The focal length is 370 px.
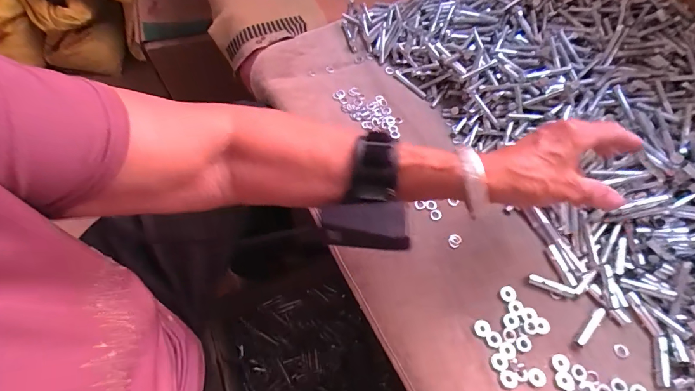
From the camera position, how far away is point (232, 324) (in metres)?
0.69

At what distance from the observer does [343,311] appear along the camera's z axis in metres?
0.73

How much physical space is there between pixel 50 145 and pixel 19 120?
0.056ft

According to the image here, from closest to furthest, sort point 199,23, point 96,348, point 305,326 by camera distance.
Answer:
1. point 96,348
2. point 305,326
3. point 199,23

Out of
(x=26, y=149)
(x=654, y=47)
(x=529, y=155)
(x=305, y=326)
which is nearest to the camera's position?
(x=26, y=149)

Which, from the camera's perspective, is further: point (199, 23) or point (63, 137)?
point (199, 23)

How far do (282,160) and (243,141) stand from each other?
31 millimetres

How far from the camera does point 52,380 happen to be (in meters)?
0.21

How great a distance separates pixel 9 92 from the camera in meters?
0.19

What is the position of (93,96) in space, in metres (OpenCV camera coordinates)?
(-0.151, -0.059, 0.220)

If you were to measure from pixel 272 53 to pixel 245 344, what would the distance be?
0.51 metres

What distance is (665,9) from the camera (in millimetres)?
443

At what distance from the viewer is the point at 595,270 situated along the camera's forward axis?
1.251 ft

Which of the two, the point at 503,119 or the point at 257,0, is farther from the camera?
the point at 257,0

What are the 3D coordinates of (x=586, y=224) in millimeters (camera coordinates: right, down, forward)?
(256, 31, 397)

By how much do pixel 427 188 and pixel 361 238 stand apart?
0.217ft

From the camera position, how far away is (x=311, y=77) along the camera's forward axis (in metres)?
0.50

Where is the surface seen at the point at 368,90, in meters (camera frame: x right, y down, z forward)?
(0.027, -0.140, 0.494)

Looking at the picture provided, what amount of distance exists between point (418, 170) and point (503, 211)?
0.18 m

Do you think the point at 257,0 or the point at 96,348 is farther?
the point at 257,0

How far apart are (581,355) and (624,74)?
1.042 ft

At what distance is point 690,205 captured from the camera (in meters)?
0.38

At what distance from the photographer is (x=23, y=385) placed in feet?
0.64
